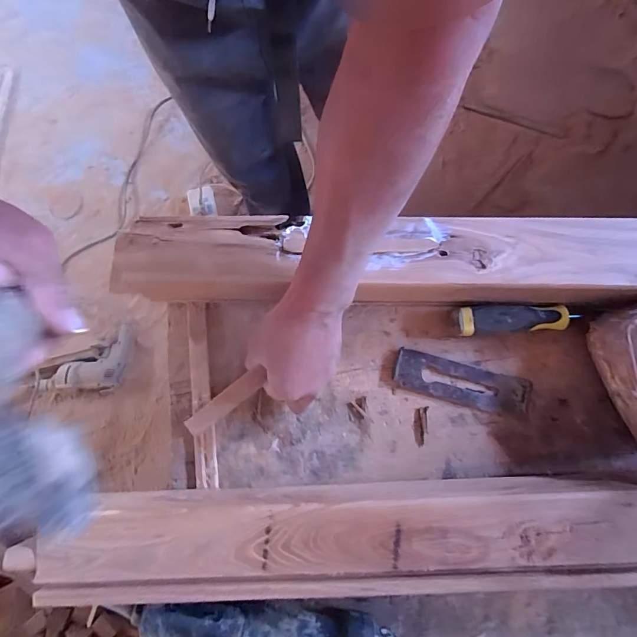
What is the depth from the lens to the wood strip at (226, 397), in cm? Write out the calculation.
Opposite edges: (188, 431), (265, 370)
Real size across the view ~ 11.1 cm
Size in the image = sqrt((265 - 188)**2 + (431 - 370)**2) = 98 px
Focal length ~ 400 px
Distance = focal length * real size / size in the image = 400 * 11.1 / 98 = 45.3 cm
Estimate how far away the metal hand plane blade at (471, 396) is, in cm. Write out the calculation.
Opposite edges: (393, 367), (527, 402)
Real size across the view ~ 15.7 cm
Size in the image = sqrt((527 - 393)**2 + (402 - 367)**2) = 138 px
Distance = focal length * real size / size in the image = 400 * 15.7 / 138 = 45.5 cm
